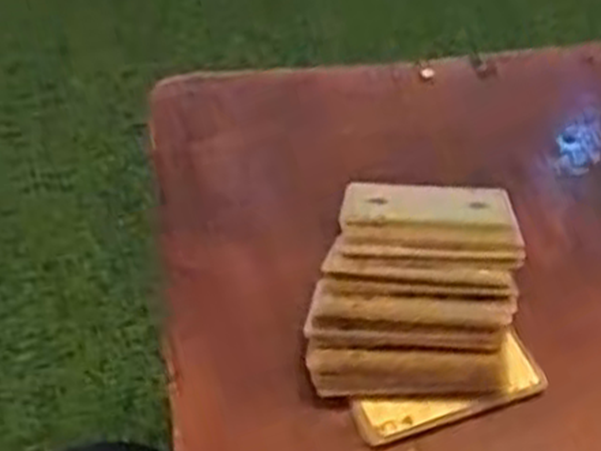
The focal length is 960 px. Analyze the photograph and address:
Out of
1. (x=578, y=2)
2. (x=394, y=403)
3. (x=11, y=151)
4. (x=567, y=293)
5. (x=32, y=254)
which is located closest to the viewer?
(x=394, y=403)

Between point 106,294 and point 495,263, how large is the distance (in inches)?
20.22

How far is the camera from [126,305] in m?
0.88

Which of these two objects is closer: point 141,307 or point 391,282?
point 391,282

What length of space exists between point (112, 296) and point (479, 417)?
526mm

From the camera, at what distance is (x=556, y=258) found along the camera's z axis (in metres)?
0.49

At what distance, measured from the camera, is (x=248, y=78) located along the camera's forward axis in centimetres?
58.2

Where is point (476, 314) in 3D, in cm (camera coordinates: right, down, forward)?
(7.8, 3.9, 42.2)

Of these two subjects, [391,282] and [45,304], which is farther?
[45,304]

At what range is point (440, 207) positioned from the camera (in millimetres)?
498

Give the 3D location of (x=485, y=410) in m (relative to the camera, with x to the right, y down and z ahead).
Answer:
(0.083, 0.083, 0.421)

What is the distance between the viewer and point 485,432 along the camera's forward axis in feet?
1.37

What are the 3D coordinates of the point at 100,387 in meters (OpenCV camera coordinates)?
(-0.164, 0.135, 0.818)

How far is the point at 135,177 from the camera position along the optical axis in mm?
946

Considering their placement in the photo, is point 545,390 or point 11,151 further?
point 11,151

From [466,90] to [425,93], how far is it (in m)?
0.03

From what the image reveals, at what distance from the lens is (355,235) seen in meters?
0.47

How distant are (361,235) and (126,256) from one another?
1.560ft

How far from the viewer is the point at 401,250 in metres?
0.46

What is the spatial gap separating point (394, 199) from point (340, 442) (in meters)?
0.15

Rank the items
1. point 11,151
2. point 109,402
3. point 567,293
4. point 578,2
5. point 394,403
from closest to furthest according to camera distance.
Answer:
point 394,403
point 567,293
point 109,402
point 11,151
point 578,2

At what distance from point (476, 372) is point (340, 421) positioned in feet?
0.21

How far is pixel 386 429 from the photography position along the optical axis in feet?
1.36
